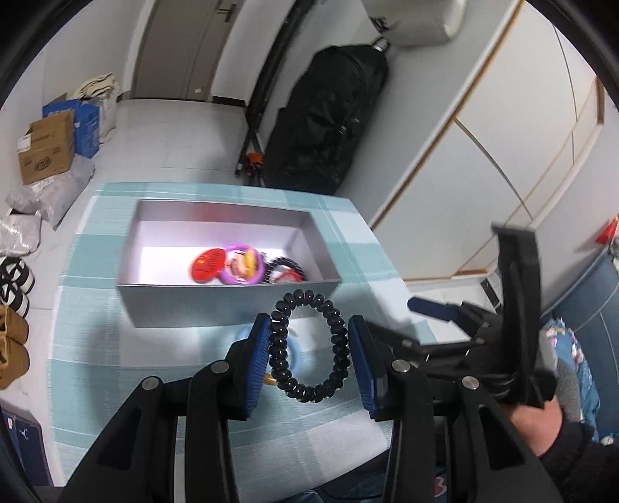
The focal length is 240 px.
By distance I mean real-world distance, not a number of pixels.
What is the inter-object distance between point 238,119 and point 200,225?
195.1cm

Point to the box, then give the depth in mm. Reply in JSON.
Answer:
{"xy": [228, 306], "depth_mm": 176}

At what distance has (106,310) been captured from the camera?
0.153m

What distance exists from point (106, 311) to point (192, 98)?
245.9cm

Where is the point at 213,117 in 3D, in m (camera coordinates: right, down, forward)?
(-0.775, -1.185, 1.558)

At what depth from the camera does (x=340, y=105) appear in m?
0.402

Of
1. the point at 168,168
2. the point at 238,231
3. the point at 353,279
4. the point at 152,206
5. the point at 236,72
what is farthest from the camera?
the point at 236,72

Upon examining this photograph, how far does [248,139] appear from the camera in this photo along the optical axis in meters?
0.990

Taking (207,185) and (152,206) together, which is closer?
(152,206)

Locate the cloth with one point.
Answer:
(96, 361)

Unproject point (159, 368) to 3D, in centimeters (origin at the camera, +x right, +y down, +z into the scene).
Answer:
(-11.8, 8.3, 14.9)

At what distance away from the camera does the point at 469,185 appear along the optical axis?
51.7cm

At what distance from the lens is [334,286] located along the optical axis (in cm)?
20.7

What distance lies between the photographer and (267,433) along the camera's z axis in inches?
5.92

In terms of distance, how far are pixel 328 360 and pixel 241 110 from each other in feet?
7.925

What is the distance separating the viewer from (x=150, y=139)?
1.063 m

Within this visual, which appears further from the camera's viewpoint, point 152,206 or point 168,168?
point 168,168

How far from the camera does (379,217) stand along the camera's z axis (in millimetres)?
518

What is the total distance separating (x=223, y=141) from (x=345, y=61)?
120.1 cm

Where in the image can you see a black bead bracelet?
[310,348]
